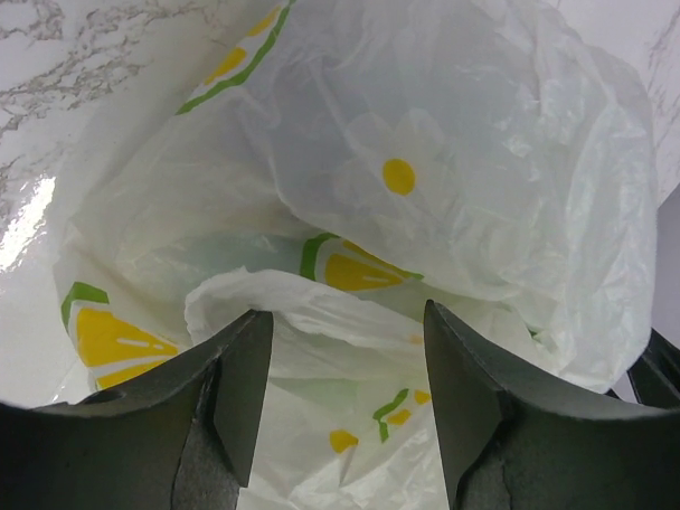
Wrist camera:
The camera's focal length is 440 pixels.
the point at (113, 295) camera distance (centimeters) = 16.1
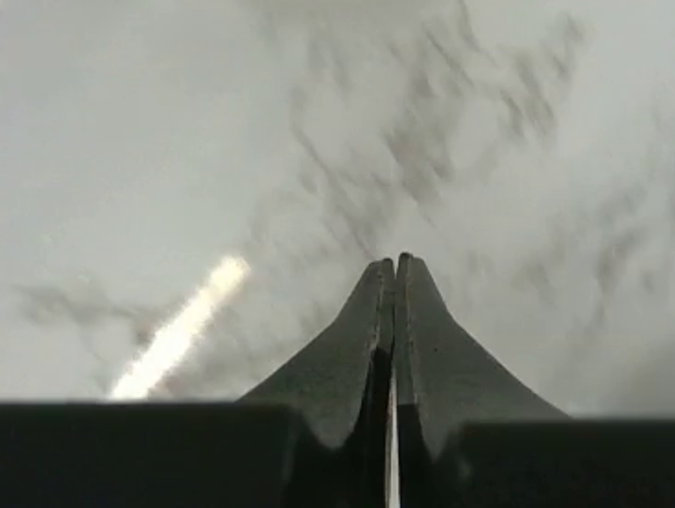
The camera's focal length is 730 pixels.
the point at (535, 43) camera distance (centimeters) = 25.6
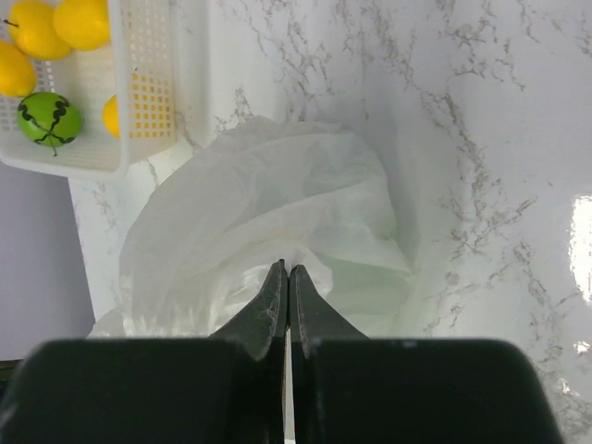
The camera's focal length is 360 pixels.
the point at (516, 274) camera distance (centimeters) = 30.6
